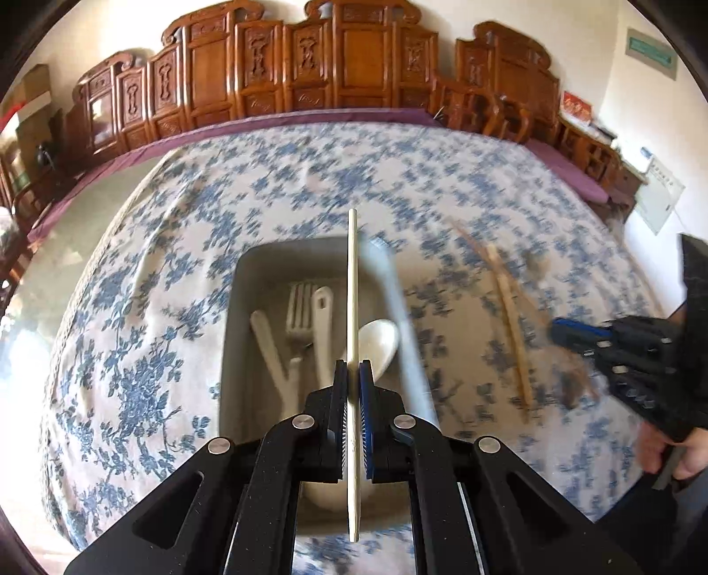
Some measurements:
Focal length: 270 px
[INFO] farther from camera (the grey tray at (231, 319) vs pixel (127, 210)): pixel (127, 210)
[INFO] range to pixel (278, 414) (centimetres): 18.5
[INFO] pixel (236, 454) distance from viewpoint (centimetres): 6.7
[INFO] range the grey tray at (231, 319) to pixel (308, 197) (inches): 9.1
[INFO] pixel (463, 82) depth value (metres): 0.927
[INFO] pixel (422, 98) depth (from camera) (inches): 39.1
